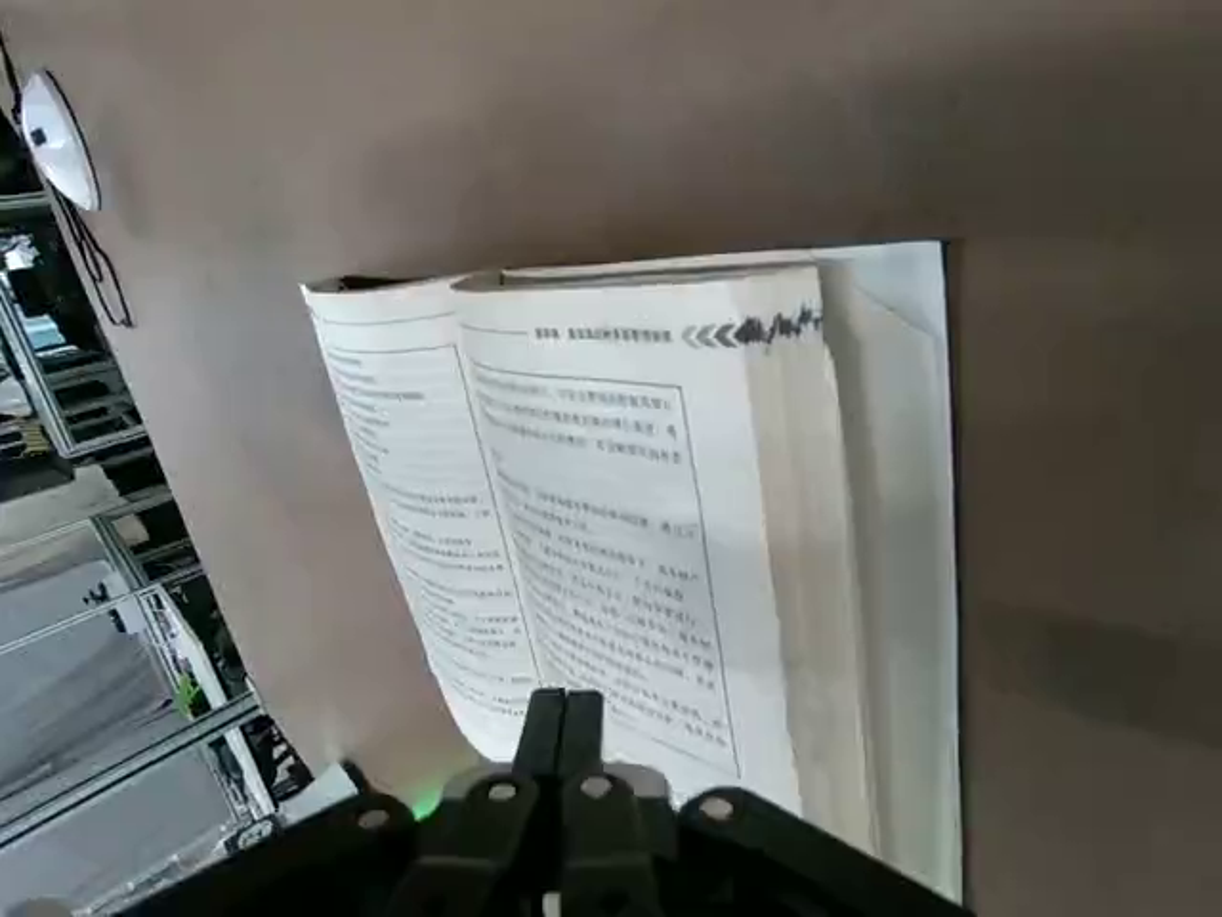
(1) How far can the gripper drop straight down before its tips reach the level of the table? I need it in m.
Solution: Roughly 0.088 metres.
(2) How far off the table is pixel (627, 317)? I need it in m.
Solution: Roughly 0.036 metres.
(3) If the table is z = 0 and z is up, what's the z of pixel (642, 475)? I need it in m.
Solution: Roughly 0.037 metres.
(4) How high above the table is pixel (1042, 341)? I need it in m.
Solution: Roughly 0.000 metres.
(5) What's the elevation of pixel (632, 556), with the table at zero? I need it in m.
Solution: Roughly 0.037 metres.
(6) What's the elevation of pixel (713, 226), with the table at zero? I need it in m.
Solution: Roughly 0.000 metres.
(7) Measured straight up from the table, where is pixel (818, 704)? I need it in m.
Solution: Roughly 0.028 metres.
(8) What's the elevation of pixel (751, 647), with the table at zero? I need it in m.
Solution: Roughly 0.035 metres.
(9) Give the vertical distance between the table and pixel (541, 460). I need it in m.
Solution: Roughly 0.038 metres.
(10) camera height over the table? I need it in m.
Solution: Roughly 0.152 metres.
